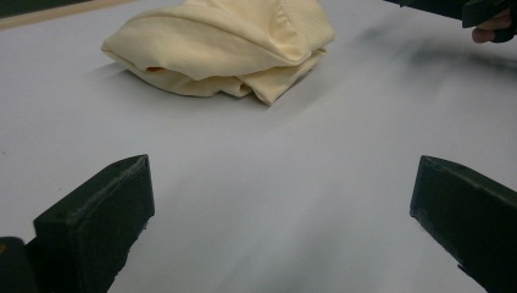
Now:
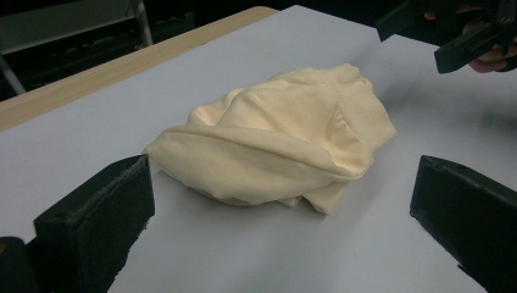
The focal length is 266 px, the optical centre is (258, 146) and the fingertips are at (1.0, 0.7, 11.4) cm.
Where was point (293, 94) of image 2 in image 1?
out of view
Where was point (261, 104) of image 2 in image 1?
out of view
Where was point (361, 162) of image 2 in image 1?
[299, 52]
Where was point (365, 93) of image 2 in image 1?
out of view
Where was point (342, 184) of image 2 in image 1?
[284, 76]
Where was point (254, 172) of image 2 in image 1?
[196, 45]
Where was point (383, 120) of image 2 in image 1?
[322, 21]
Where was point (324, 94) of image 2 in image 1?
out of view
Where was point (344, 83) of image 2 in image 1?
out of view
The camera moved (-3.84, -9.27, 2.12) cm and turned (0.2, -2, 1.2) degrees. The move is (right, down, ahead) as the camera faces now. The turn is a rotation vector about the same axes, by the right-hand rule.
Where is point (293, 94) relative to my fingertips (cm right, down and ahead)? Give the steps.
Same point in image 1: out of view, so can't triangulate
Depth ≈ 20.7 cm
Right of the camera = (x - centre x) * depth / focal length = (293 - 258) * 20.7 / 266 = 2.7 cm
Down from the camera = (y - centre y) * depth / focal length = (94 - 146) * 20.7 / 266 = -4.0 cm
Offset = (right, down, depth) - fingertips = (2.7, -4.0, 20.7) - (1.0, 0.7, 11.4) = (1.7, -4.7, 9.3) cm
Would the fingertips close on that exact spot? no
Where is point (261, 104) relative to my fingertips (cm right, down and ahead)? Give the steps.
Same point in image 1: out of view, so can't triangulate
Depth ≈ 20.2 cm
Right of the camera = (x - centre x) * depth / focal length = (261 - 258) * 20.2 / 266 = 0.2 cm
Down from the camera = (y - centre y) * depth / focal length = (104 - 146) * 20.2 / 266 = -3.2 cm
Offset = (right, down, depth) - fingertips = (0.2, -3.2, 20.2) - (1.0, 0.7, 11.4) = (-0.8, -3.9, 8.8) cm
Would the fingertips close on that exact spot? no
